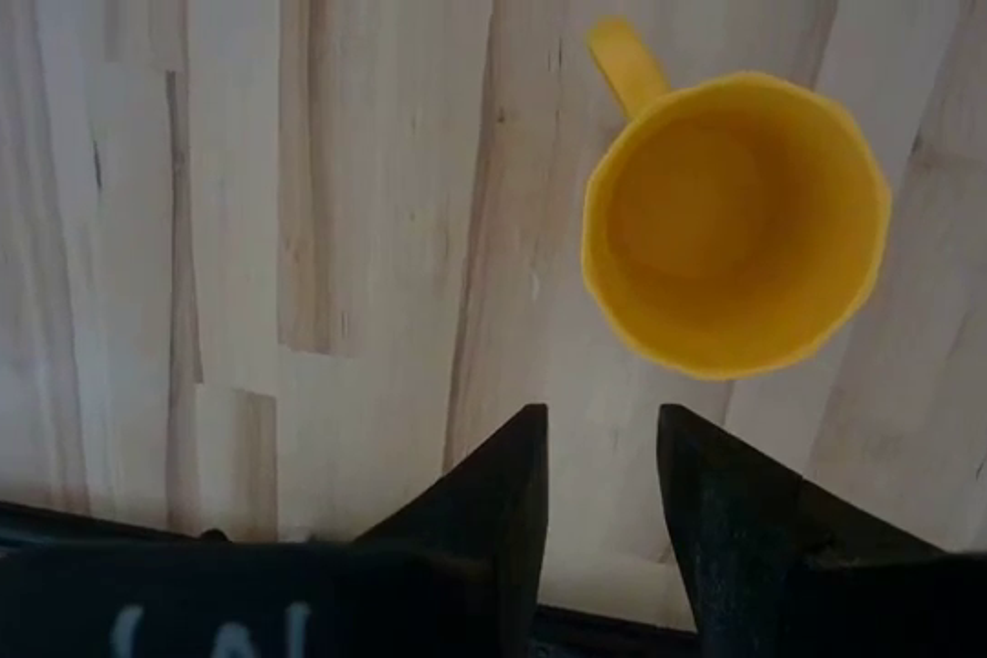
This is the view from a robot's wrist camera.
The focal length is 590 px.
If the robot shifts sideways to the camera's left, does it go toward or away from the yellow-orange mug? away from
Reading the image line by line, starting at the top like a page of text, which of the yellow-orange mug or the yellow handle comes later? the yellow-orange mug
